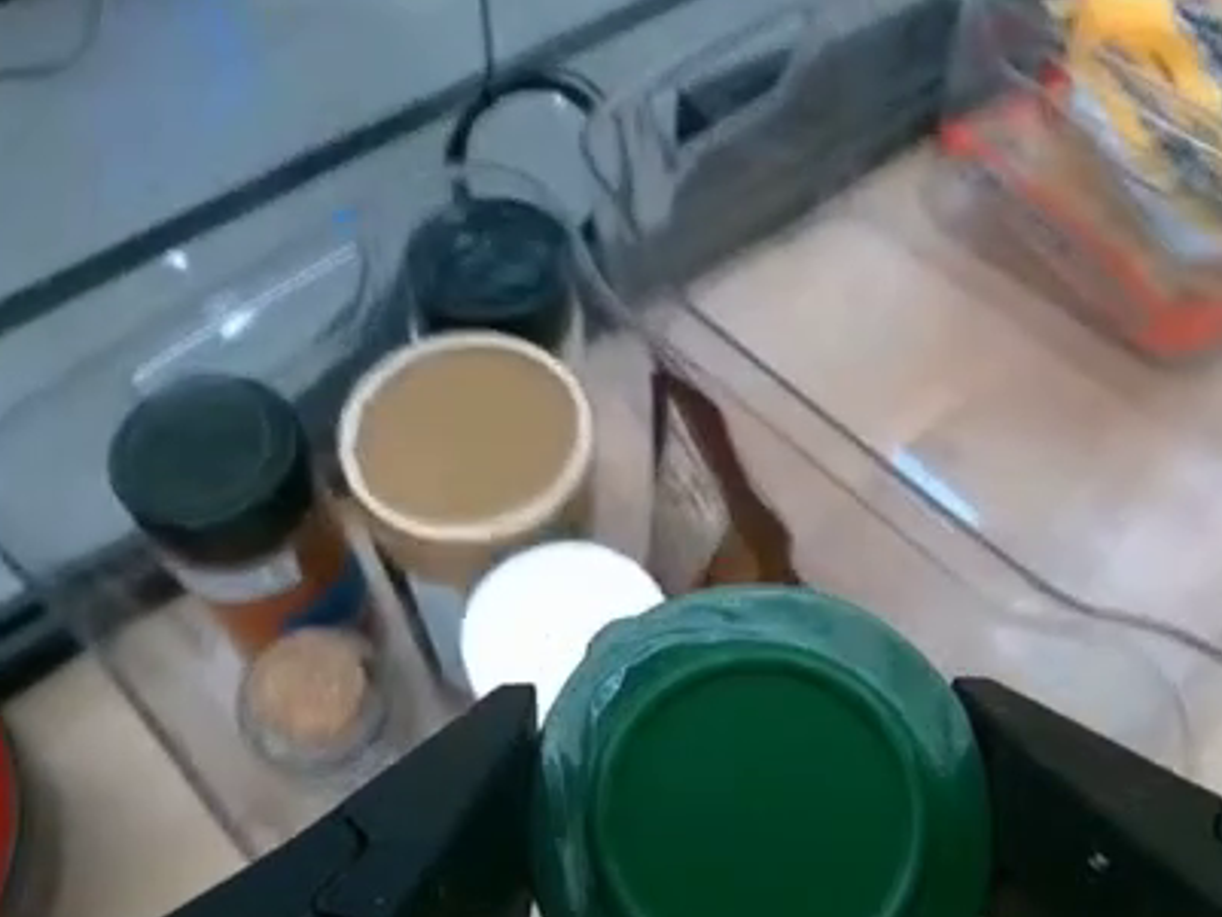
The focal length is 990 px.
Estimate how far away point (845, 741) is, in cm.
8.8
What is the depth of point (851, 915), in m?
0.085
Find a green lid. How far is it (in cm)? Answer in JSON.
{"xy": [763, 790], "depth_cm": 8.7}
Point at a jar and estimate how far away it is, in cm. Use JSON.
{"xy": [205, 446], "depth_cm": 22.7}
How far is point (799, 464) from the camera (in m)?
0.353
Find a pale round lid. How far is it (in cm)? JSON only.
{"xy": [537, 607], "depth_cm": 21.8}
